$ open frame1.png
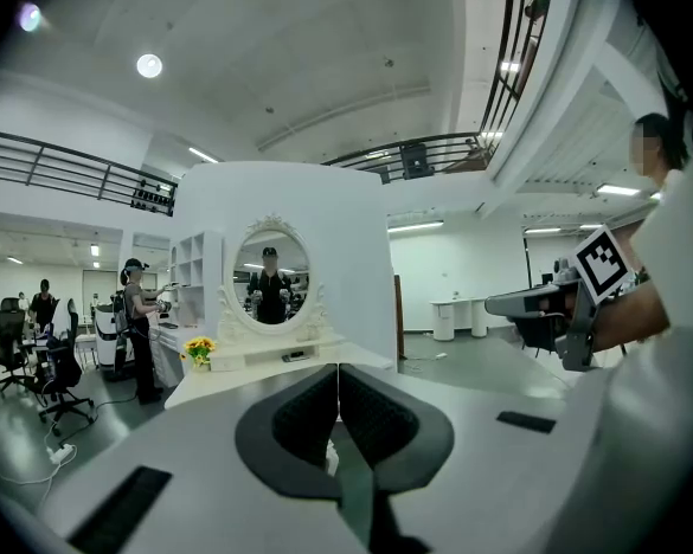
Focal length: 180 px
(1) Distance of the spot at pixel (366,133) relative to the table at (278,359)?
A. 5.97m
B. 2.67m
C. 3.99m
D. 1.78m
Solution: A
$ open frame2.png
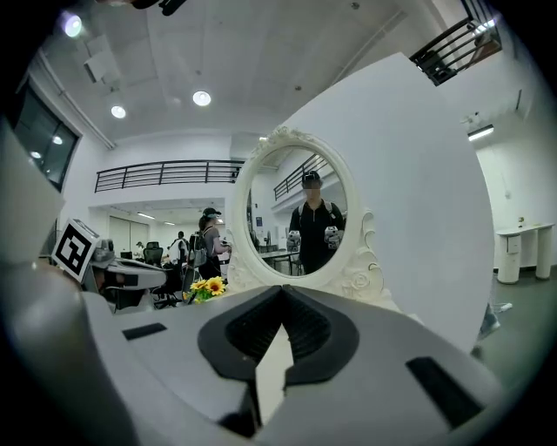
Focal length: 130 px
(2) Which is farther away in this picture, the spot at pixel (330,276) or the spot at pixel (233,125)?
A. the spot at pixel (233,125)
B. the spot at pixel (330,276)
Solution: A
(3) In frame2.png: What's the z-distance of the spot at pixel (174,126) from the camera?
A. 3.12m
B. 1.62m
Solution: A
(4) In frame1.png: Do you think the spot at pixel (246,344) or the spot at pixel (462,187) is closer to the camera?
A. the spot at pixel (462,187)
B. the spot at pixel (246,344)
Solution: B
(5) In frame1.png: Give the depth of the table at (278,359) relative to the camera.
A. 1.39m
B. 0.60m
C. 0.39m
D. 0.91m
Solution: D
